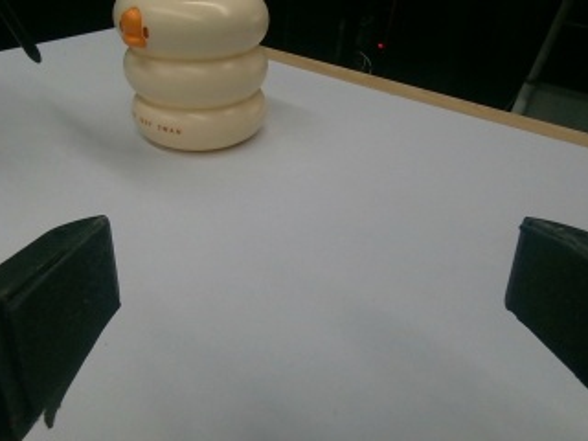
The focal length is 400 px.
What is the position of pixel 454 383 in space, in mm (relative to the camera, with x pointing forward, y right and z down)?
(157, 62, 63)

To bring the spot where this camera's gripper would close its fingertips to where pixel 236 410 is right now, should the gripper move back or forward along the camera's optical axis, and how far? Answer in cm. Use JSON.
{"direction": "forward", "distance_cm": 3.0}

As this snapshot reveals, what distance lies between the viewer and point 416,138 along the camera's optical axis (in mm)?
323

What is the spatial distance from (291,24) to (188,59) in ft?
4.692

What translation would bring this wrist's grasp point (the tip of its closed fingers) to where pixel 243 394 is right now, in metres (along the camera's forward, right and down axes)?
(0.035, -0.023, 0.058)

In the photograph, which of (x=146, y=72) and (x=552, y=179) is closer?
(x=146, y=72)

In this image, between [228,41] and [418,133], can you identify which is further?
[418,133]

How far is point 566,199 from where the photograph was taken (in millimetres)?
262

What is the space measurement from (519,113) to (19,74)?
1.512 metres

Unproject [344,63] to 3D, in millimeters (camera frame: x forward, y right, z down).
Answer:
(1717, 215, -674)

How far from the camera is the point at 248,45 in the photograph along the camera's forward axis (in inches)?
10.12

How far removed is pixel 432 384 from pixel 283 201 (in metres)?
0.131

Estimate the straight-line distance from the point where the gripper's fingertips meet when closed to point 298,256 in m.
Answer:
0.096

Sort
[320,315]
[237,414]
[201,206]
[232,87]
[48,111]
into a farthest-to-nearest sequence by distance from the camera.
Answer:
[48,111] > [232,87] > [201,206] > [320,315] > [237,414]

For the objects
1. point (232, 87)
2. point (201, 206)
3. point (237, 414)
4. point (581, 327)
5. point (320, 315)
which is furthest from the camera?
point (232, 87)

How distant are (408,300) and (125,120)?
0.262 m

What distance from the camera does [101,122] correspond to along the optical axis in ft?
1.041

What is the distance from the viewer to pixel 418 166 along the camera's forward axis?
28.8 centimetres

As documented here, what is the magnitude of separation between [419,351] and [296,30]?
62.18 inches

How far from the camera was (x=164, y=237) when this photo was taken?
0.213m

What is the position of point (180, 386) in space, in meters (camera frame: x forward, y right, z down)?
(0.148, -0.042, 0.063)

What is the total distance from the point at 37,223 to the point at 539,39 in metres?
1.569

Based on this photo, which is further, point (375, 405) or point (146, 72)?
point (146, 72)

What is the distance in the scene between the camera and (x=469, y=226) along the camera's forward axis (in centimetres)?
23.6

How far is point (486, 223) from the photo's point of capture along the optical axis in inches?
9.39

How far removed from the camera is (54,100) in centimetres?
34.6

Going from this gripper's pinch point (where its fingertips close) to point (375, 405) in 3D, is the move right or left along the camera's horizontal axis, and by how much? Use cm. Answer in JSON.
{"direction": "right", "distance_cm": 2.5}
